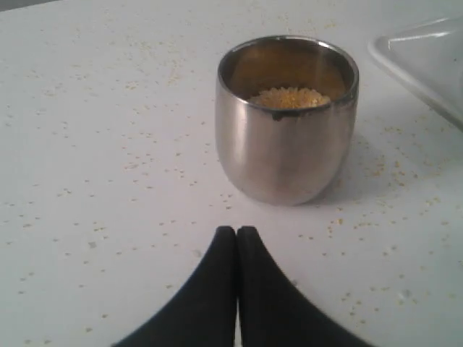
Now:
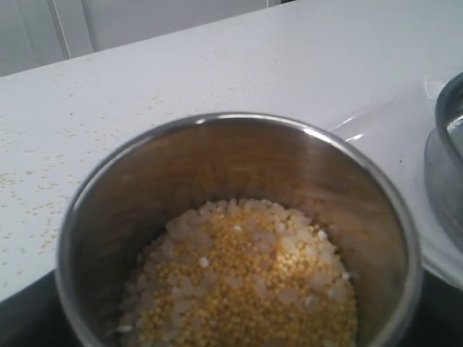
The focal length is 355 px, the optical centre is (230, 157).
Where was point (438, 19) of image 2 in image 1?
out of view
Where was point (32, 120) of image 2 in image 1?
[161, 11]
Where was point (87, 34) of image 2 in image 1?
out of view
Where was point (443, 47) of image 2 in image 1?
out of view
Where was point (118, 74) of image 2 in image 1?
out of view
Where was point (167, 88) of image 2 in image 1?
out of view
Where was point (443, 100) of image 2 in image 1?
out of view
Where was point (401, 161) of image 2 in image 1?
[457, 58]
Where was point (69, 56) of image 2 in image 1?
out of view
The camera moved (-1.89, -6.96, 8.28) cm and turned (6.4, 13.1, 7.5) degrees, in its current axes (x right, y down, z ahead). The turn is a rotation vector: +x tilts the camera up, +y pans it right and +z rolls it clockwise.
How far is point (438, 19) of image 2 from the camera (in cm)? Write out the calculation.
Same point in image 1: out of view, so can't triangulate
Depth ≈ 50.7 cm
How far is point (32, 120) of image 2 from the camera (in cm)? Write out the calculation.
Same point in image 1: (161, 11)
Lens distortion: small
Corrected for the turn = (161, 11) rotated by (-6.4, -13.1, -7.5) degrees = (59, 62)
Disparity in y = 62 - 120 = -58 px
Pixels from centre = 62 - 157 = -95 px
Depth = (focal length · move down - pixels from centre · move ahead) / disparity = (355 · (-6.96) - (-95) · 8.28) / (-58) = (-2470.8 - (-786.6)) / (-58) = -1684.2 / (-58) = 29.0 cm
